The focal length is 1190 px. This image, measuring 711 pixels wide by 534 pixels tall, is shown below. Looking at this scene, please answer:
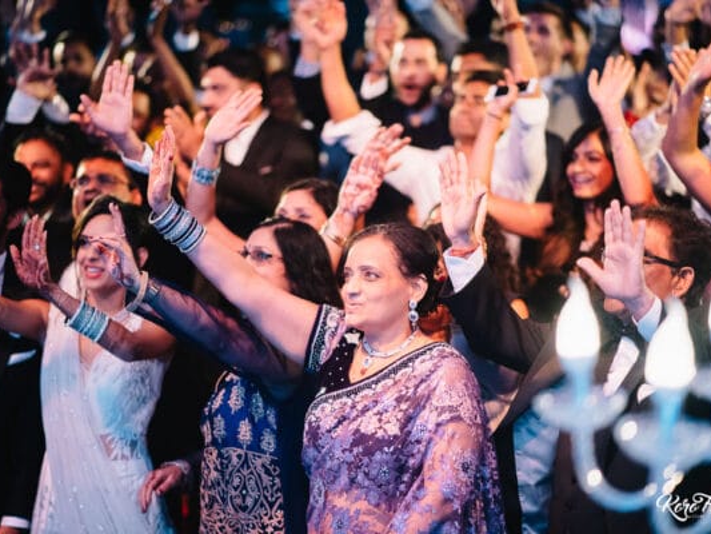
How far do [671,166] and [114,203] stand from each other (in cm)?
167

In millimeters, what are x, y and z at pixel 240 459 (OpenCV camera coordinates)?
(-312, 525, 3242)

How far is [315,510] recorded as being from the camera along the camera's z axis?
9.27 feet

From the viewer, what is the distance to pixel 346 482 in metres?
2.75

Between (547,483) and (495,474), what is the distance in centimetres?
67

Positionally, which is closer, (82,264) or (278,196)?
(82,264)

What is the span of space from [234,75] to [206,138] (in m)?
1.50

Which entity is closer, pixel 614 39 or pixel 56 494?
pixel 56 494

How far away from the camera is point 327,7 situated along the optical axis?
15.7ft

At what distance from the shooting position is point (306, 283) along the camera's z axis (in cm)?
336

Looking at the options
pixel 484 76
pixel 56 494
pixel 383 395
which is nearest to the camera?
pixel 383 395

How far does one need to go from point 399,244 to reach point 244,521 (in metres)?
0.89

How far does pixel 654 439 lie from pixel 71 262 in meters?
2.28

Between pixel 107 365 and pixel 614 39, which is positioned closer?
pixel 107 365

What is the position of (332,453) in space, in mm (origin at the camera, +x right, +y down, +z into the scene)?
(-53, 433, 2774)

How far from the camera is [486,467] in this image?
107 inches

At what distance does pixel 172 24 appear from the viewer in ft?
26.6

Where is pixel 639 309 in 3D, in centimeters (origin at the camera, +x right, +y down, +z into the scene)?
(68, 10, 286)

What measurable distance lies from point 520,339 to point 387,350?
477 mm

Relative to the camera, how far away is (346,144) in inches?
189

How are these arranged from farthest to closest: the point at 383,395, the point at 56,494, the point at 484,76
1. the point at 484,76
2. the point at 56,494
3. the point at 383,395

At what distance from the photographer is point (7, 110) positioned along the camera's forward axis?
541 cm

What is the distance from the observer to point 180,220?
2.97 m
